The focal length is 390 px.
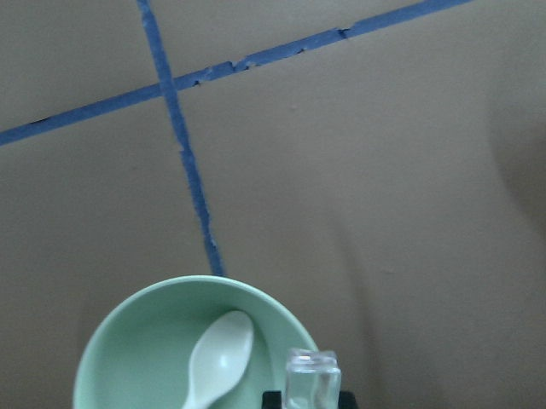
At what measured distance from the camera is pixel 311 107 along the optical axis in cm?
27.1

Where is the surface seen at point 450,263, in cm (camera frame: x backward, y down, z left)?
(-25.6, 3.9, -11.5)

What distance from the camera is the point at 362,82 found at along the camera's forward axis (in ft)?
0.888

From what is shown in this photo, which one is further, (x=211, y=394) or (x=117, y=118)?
(x=117, y=118)

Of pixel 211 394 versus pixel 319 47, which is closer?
pixel 211 394

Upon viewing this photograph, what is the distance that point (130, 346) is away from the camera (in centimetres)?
23.5

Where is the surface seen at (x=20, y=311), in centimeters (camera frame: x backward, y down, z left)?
(-27.0, 7.4, 17.4)

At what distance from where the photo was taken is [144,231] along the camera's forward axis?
0.885 feet

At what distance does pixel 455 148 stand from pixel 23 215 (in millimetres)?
300

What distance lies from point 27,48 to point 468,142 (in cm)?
31.9

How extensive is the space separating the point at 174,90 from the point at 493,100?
0.218m

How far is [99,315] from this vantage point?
0.873 feet

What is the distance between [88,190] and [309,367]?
204 millimetres

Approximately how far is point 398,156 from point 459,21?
0.103 meters

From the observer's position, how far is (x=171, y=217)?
0.270 meters

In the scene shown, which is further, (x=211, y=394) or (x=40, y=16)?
(x=40, y=16)

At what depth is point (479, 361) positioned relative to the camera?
0.818 ft

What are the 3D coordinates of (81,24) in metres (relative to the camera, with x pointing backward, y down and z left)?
(-0.286, -0.130, 0.140)

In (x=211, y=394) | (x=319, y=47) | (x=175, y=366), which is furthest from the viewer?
(x=319, y=47)

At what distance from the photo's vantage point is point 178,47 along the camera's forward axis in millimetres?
280

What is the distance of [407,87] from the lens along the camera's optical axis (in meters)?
0.269

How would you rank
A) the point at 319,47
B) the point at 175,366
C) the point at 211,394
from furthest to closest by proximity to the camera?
the point at 319,47 > the point at 175,366 > the point at 211,394

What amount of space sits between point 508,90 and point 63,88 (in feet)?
1.014
